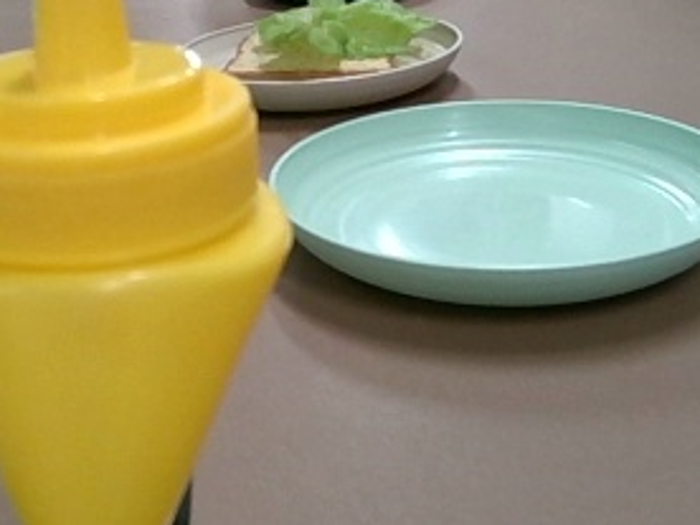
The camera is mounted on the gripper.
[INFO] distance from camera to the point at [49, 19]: 3.7 inches
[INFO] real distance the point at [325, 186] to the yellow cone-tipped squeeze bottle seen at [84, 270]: 14.8 inches
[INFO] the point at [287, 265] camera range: 16.4 inches
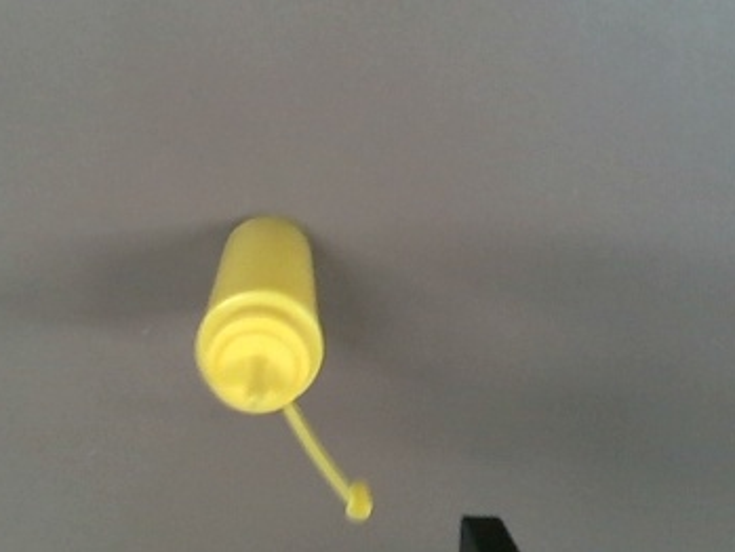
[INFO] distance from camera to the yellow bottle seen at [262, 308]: 11.8 inches
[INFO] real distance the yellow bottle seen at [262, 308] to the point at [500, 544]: 6.9 inches
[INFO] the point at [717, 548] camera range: 20.3 inches
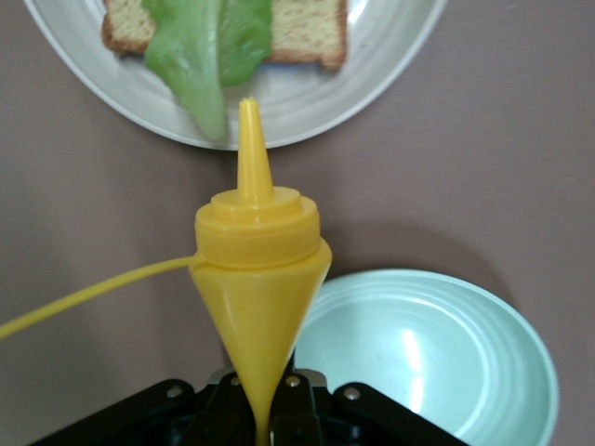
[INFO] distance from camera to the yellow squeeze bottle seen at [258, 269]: 4.0 inches
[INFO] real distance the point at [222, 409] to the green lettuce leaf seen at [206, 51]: 4.9 inches
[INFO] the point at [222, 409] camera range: 4.1 inches
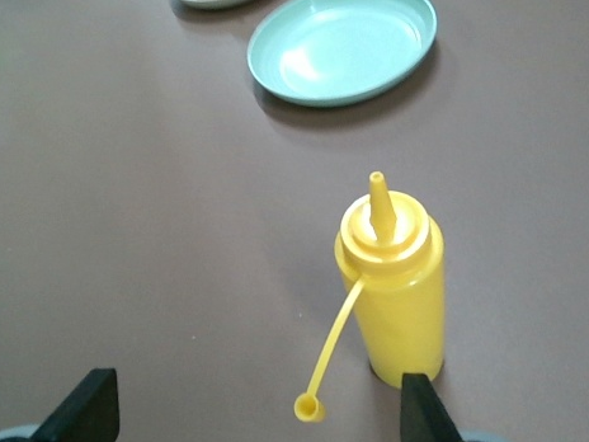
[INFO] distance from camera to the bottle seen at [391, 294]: 8.1 inches
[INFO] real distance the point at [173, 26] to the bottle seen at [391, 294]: 22.5 inches
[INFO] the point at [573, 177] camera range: 14.5 inches
